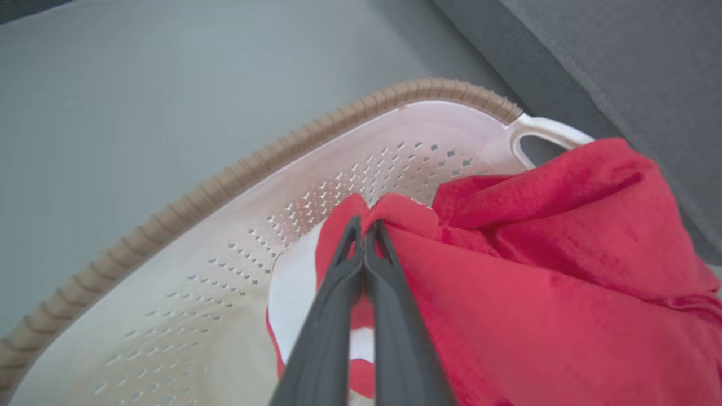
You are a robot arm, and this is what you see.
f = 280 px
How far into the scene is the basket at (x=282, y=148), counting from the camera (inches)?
Depth: 5.1 inches.

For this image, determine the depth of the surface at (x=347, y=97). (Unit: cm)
I'd estimate 31.0 centimetres.

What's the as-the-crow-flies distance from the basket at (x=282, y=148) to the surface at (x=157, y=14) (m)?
I get 0.296 metres.

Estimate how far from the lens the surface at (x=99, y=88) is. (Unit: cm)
Somewhere near 24.5 centimetres.

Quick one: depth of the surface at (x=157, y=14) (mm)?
It's roughly 275 millimetres from the lens.

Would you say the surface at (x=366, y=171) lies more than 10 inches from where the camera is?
No

